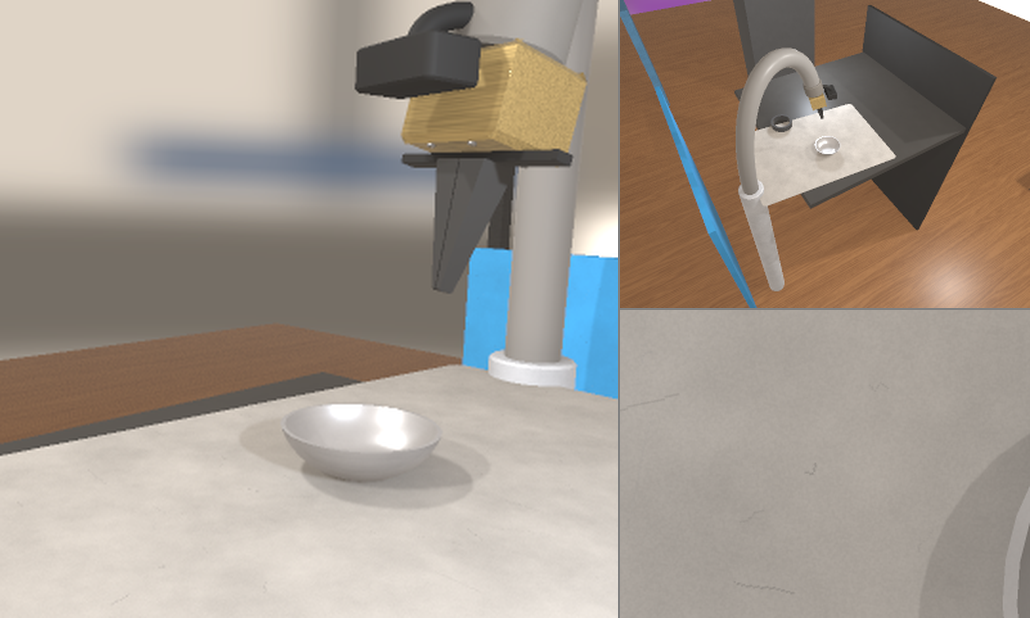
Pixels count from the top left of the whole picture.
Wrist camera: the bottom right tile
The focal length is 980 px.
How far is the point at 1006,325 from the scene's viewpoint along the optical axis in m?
0.23

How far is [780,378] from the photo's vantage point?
234 mm

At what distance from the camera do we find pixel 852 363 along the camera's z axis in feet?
0.76

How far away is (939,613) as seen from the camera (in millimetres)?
227

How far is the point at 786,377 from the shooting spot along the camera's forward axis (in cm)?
23.4

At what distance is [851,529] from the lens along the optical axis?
231mm
